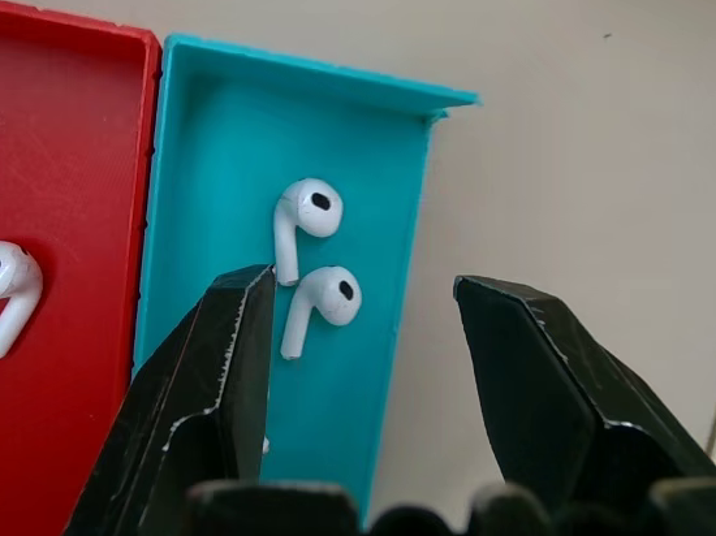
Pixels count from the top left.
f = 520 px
The earbuds located at (x=333, y=294) and the spot at (x=380, y=186): distance?
Options: 3.4 centimetres | 2.0 centimetres | 1.1 centimetres | 0.6 centimetres
Answer: 3.4 centimetres
Checking: how far is the earbuds located at (x=333, y=294) from my camera right now?
Options: 9.2 centimetres | 14.2 centimetres
Answer: 14.2 centimetres
For the log: distance between the spot at (x=69, y=113) and the spot at (x=26, y=12)?
Options: 1.9 centimetres | 3.3 centimetres
Answer: 3.3 centimetres
Find the distance between the spot at (x=330, y=275) and the blue tray located at (x=371, y=139).
Options: 7.7 centimetres | 4.0 centimetres
Answer: 4.0 centimetres
